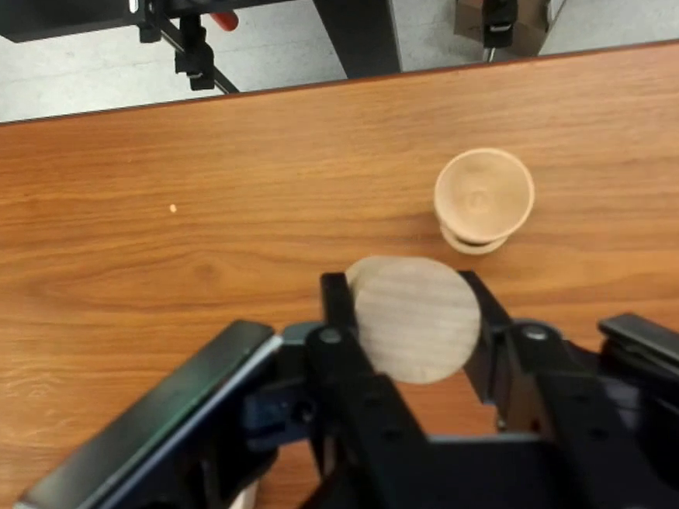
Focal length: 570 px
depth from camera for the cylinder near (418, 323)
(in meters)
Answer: Its depth is about 0.137 meters.
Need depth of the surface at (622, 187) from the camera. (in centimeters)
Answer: Approximately 33.7 centimeters.
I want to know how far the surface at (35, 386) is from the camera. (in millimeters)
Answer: Somewhere near 396 millimeters.
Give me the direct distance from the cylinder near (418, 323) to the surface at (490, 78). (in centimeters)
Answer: approx 25.8 centimeters
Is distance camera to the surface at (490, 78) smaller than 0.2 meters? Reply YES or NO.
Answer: NO.
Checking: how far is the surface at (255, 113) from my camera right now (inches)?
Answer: The surface at (255, 113) sits about 14.8 inches away.
